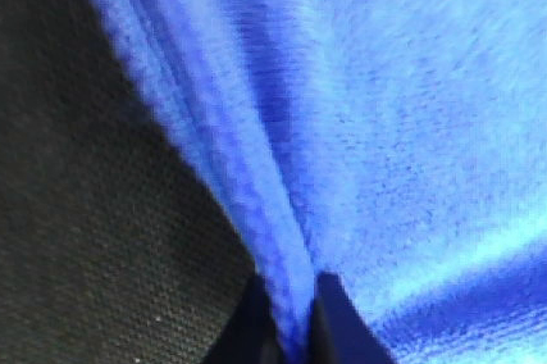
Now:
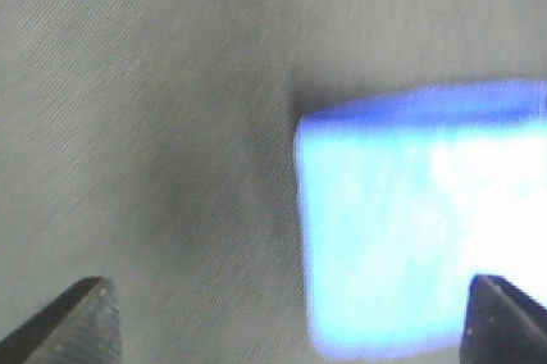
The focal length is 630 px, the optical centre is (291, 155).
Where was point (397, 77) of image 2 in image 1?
out of view
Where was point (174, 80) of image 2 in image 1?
out of view
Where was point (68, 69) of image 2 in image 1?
out of view
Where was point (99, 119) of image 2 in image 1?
out of view
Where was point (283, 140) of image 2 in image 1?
out of view
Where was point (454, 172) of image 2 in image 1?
out of view
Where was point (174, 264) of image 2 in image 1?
out of view
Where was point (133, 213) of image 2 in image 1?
out of view
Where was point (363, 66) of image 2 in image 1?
out of view
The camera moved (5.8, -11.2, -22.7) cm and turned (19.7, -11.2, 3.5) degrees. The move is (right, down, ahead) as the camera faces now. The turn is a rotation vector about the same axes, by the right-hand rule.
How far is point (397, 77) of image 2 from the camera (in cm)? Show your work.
In image 1: out of view, so can't triangulate
Depth by eye ≈ 37.6 cm
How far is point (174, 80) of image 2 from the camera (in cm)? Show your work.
In image 1: out of view, so can't triangulate
Depth by eye ≈ 35.7 cm
